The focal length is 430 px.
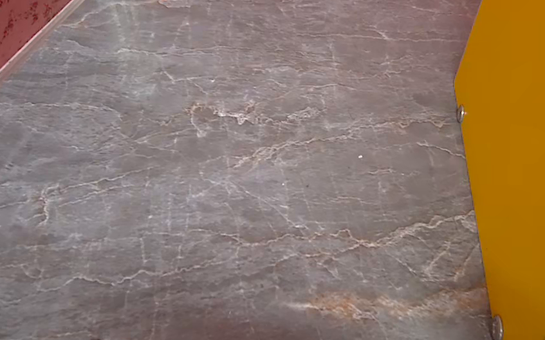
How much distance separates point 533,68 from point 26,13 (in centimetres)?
40.8

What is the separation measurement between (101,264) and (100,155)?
0.07m

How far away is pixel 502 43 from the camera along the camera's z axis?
20.6 centimetres

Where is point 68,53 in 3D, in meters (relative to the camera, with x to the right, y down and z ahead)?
(-0.141, -0.078, 0.315)

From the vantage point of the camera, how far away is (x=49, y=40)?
1.064 feet

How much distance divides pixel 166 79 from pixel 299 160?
11.1 centimetres

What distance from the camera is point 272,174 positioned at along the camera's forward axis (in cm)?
24.7

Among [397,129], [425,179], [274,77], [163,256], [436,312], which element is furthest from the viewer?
[274,77]

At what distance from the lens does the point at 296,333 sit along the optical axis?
196 mm

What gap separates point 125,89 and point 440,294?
0.22 meters

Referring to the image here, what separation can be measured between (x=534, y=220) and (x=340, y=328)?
0.09 m

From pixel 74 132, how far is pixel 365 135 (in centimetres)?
17.3

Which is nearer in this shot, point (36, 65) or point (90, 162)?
point (90, 162)

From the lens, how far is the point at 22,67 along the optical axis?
0.31m

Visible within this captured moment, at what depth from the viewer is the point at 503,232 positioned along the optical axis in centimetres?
18.8

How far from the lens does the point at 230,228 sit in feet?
0.75

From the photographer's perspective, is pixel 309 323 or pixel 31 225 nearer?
pixel 309 323

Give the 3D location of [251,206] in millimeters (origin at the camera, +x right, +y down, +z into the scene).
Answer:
(-10, 17, 235)

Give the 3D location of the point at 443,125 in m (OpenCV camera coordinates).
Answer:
(0.111, -0.027, 0.268)

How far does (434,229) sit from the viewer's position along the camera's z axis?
223mm

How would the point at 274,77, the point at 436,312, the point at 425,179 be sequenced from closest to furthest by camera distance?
the point at 436,312 < the point at 425,179 < the point at 274,77

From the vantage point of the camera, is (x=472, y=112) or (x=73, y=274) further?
(x=472, y=112)

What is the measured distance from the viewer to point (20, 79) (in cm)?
29.8
